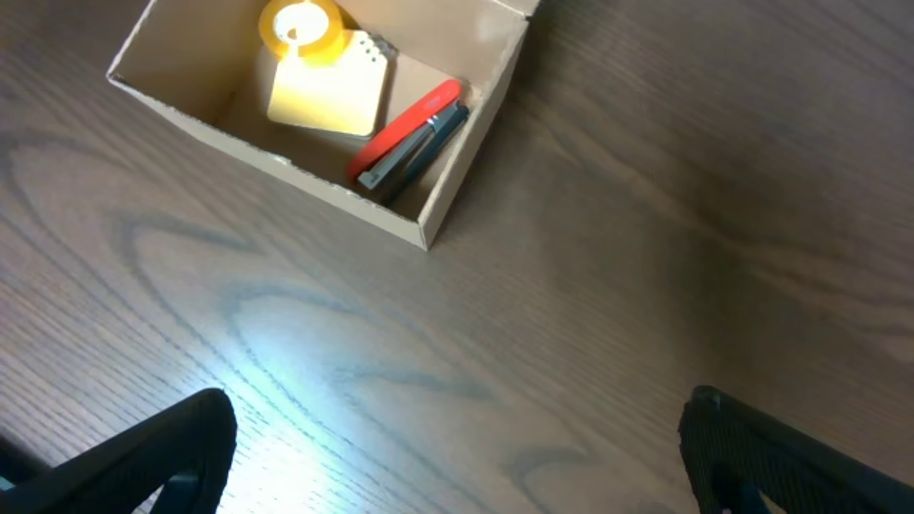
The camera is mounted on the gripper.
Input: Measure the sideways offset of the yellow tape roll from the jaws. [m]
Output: 0.110 meters to the left.
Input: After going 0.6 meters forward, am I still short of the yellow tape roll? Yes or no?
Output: No.
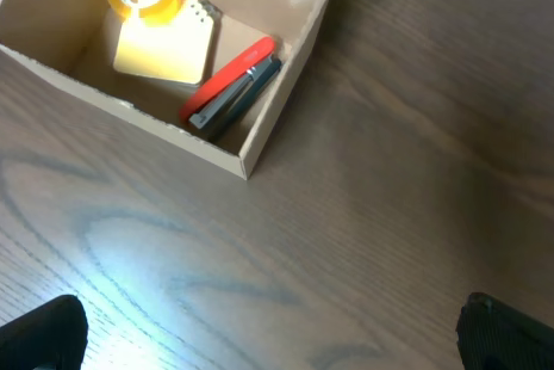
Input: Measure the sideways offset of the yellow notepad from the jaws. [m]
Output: 0.095 meters to the left.
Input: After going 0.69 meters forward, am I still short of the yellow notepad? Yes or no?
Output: No.
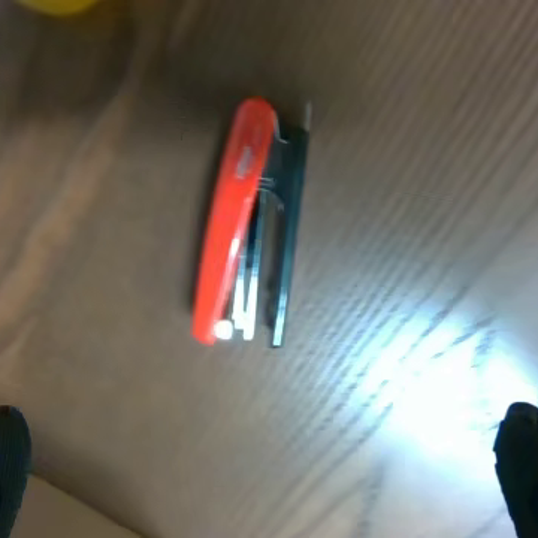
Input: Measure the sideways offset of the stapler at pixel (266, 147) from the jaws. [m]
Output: 0.003 meters to the right.
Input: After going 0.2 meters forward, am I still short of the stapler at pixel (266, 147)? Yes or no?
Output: No.
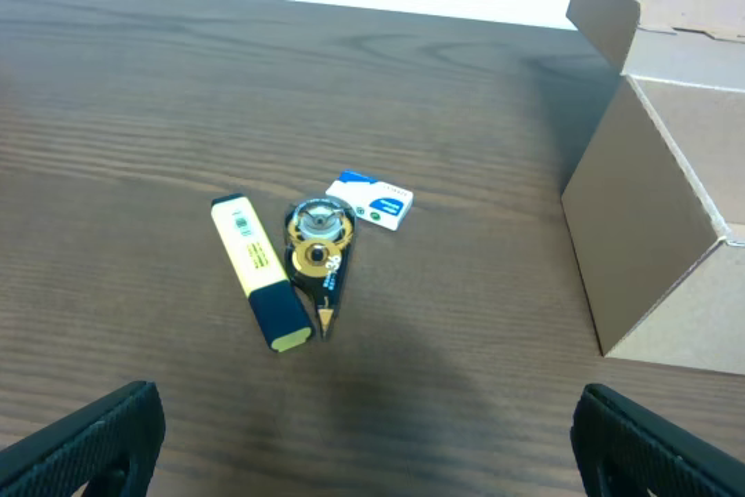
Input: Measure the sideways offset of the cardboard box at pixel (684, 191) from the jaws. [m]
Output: 0.145 meters to the right.
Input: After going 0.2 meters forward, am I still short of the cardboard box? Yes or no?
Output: No.
